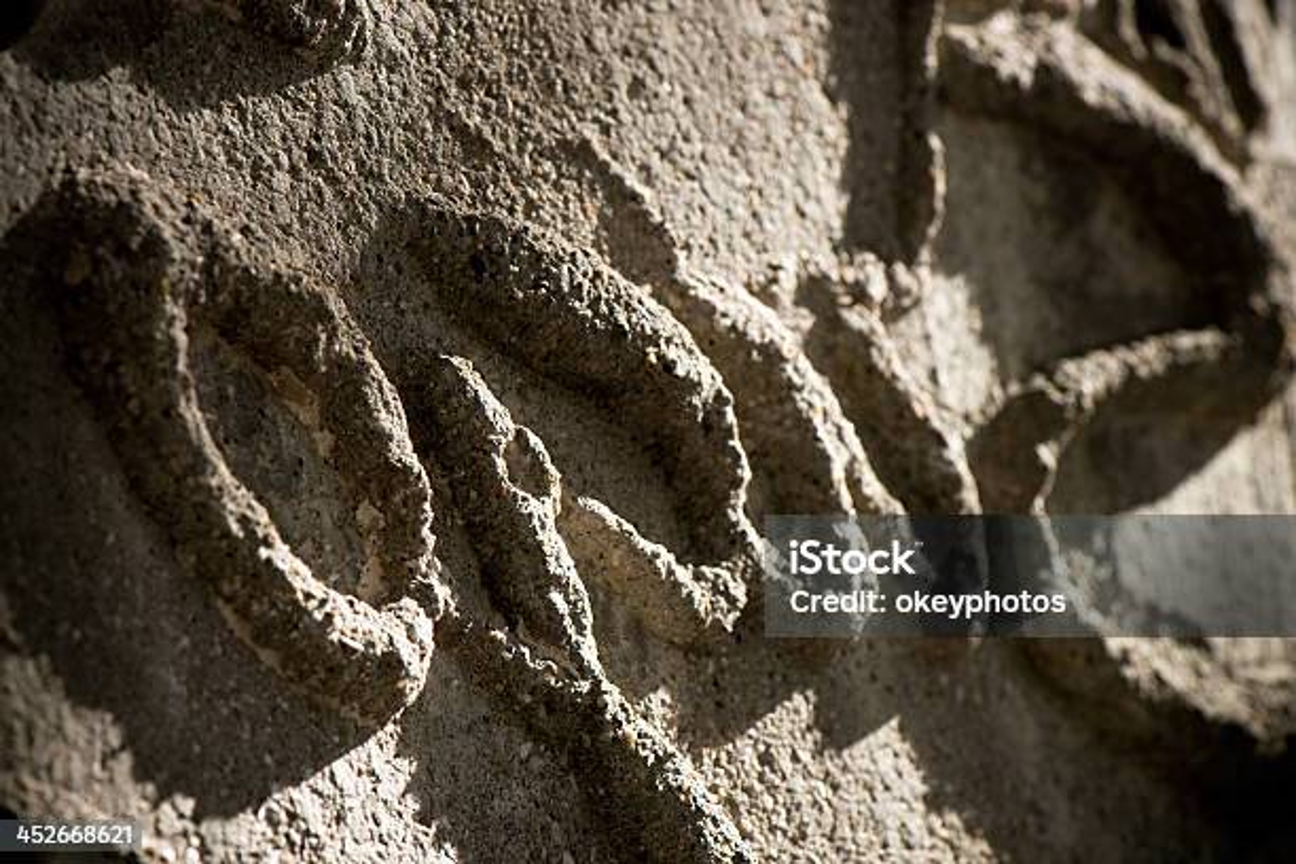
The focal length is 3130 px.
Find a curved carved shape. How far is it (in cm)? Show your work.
Pixel: (187, 473)
Endpoints: (85, 176), (407, 702)
Size in pixels = √((407 − 85)² + (702 − 176)²) = 617 px
Physical size ≈ 7.5 cm
Depth = focal length × physical size / size in pixels = 3130 × 7.5 / 617 = 38.0 cm
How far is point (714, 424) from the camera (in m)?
0.441
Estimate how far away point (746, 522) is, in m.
0.446
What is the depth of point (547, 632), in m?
0.413
